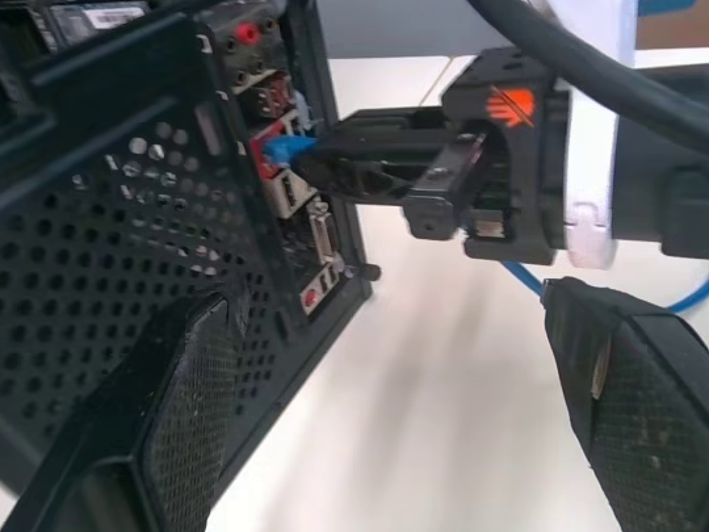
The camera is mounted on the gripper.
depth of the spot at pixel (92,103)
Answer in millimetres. It's 143 millimetres away.
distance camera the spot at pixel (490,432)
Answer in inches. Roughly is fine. I'd say 9 inches.
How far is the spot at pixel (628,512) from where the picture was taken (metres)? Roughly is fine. The camera is 0.07 metres from the spot at pixel (628,512).
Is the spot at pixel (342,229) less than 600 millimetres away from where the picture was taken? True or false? true
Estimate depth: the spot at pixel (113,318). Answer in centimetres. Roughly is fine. Estimated at 17 centimetres.
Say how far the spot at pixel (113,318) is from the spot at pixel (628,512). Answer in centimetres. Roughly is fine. They're about 15 centimetres apart.
